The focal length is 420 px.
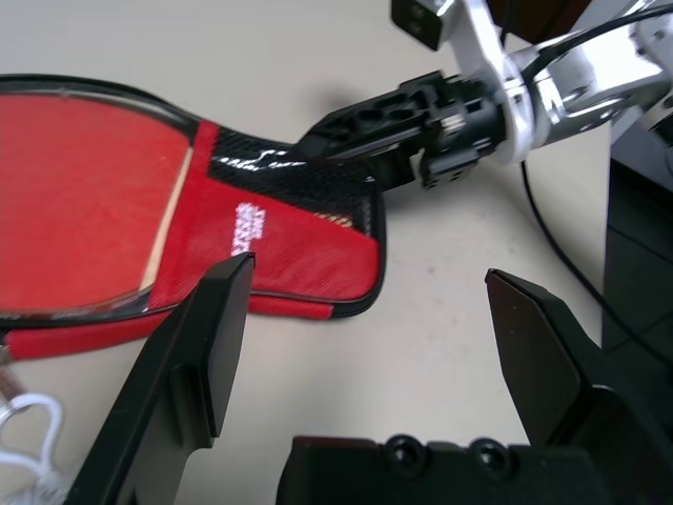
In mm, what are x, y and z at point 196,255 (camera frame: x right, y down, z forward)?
(-75, 0, 221)

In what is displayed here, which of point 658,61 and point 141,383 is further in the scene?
point 658,61

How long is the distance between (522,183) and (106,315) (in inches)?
13.11

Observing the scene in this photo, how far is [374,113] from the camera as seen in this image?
225mm

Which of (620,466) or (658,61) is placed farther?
(658,61)

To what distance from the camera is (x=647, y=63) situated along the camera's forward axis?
23.2 centimetres

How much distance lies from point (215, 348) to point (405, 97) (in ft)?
0.62

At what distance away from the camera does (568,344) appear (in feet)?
0.28

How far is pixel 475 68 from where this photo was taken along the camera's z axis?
247 millimetres

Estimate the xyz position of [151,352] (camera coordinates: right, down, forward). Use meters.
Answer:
(-0.035, 0.019, 0.079)

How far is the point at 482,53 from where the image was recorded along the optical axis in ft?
0.78

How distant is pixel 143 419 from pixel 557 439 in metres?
0.08

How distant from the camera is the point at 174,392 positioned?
0.252 feet

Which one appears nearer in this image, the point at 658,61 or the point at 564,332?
the point at 564,332

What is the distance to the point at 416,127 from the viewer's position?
0.23 m

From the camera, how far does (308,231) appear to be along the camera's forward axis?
24.9 centimetres

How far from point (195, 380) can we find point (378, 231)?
7.84 inches
